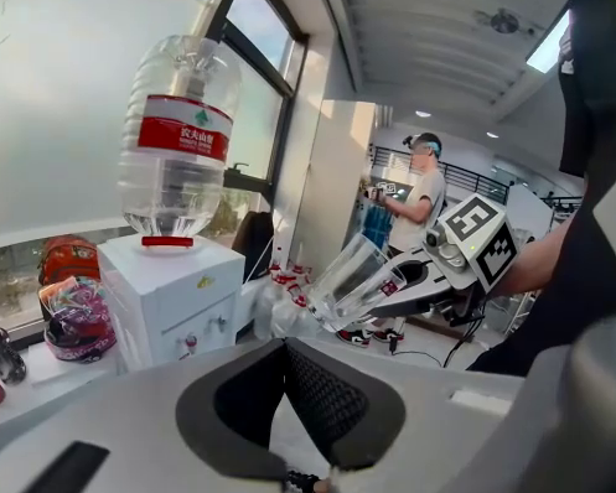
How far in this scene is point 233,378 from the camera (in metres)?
0.06

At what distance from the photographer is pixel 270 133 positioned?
134.1 centimetres

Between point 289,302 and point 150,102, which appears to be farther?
point 289,302

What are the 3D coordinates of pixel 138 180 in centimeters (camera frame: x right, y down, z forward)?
(-31.0, -12.4, 25.1)

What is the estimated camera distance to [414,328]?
5.928 ft

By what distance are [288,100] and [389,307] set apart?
69.54 inches

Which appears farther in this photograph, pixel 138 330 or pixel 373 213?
pixel 373 213

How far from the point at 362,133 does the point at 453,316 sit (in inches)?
56.35

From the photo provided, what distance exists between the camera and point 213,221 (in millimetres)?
1220

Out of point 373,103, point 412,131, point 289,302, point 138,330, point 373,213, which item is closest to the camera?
point 138,330

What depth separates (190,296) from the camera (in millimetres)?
335

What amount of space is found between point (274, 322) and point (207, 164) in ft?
3.08

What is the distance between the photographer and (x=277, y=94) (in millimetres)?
1239

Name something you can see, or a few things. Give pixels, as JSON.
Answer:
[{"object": "upturned clear bottle", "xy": [176, 134]}]

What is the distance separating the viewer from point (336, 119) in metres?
1.31

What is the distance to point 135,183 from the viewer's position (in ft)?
0.83

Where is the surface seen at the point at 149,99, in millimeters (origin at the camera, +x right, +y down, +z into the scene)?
(-274, -265, 207)

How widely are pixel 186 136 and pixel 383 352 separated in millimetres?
1782
